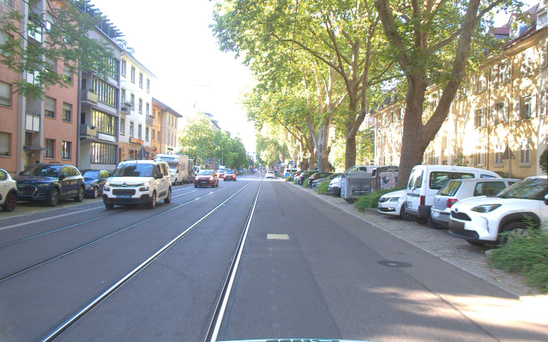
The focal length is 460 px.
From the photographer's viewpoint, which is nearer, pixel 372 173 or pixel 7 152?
pixel 372 173

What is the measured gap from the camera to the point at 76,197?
21.1 m

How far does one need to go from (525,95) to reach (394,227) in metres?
23.9

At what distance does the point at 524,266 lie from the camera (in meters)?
7.13

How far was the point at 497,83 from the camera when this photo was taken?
116 feet

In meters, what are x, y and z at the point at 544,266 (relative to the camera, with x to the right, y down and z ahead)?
(3.71, 1.30, 6.43)

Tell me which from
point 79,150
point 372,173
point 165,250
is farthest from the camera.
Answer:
point 79,150

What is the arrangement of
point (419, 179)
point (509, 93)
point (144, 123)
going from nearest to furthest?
point (419, 179) → point (509, 93) → point (144, 123)

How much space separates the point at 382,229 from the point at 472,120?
3026 centimetres

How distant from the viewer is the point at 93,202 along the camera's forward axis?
21329 millimetres

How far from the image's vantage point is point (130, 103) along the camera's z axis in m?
51.2

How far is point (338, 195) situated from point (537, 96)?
14667mm

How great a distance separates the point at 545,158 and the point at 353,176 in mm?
10558

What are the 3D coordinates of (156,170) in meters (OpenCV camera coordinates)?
(-5.15, 0.09, 19.43)

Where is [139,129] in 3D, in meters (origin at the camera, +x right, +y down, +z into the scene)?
(-17.61, -4.66, 58.58)

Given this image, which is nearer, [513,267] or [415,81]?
[513,267]

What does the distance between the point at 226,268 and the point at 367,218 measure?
31.1 ft

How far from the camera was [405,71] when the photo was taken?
17625 millimetres

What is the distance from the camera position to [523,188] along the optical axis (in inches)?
374

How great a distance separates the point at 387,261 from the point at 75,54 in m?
15.7

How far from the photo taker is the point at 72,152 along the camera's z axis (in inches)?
1469

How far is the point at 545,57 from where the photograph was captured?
28945mm

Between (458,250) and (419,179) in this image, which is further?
(419,179)
